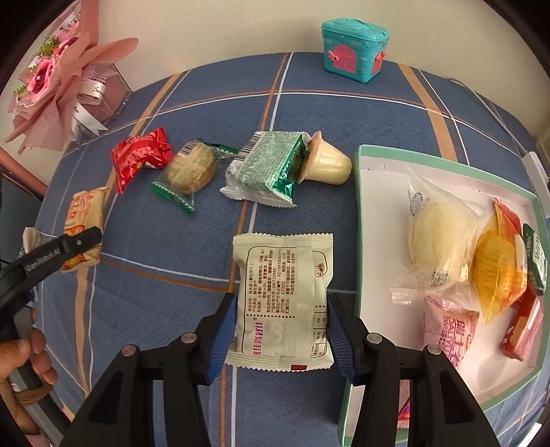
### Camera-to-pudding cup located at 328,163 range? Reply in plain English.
I'd estimate 6.0 inches.

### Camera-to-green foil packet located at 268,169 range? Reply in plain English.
I'd estimate 5.8 inches.

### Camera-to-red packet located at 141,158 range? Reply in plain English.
I'd estimate 7.1 inches.

